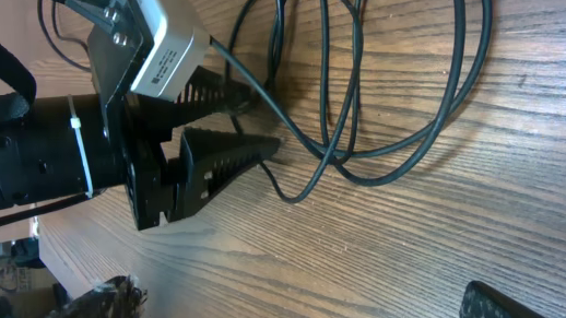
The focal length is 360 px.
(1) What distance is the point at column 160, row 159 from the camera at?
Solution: about 0.20 meters
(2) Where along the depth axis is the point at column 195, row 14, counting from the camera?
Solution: about 0.17 meters
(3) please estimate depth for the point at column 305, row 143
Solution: about 0.23 meters
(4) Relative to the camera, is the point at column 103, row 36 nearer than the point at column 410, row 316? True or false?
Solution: true
